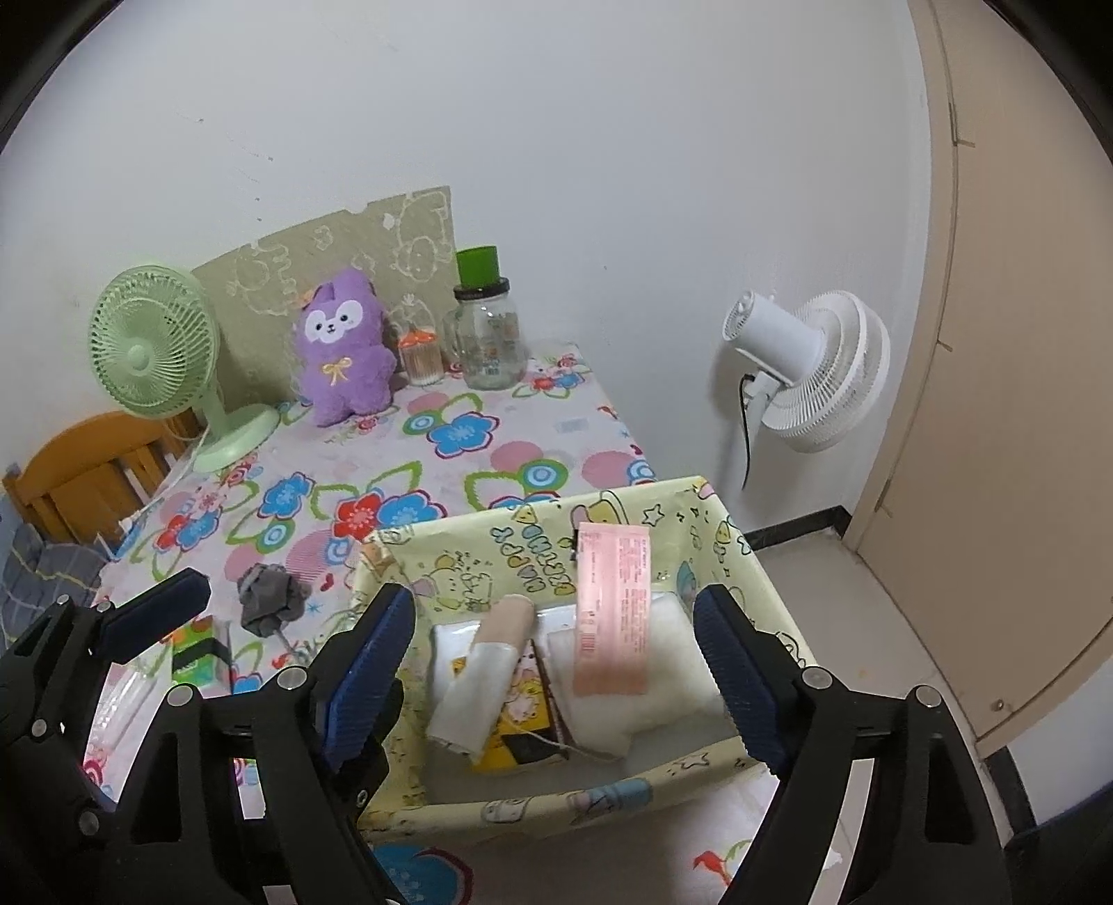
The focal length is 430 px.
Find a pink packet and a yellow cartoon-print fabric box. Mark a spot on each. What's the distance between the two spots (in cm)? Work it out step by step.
Pink packet: pixel (612, 554), depth ~ 22.7 cm
Yellow cartoon-print fabric box: pixel (461, 564), depth ~ 23.5 cm
Gap across the image ~ 8.4 cm
Depth gap = 23.5 - 22.7 = 0.8 cm
Distance = sqrt(gap across the image**2 + depth gap**2) = sqrt(8.4**2 + 0.8**2) = 8.4 cm
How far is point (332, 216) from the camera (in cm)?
48.9
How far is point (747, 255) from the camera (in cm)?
63.7
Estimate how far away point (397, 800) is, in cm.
14.0
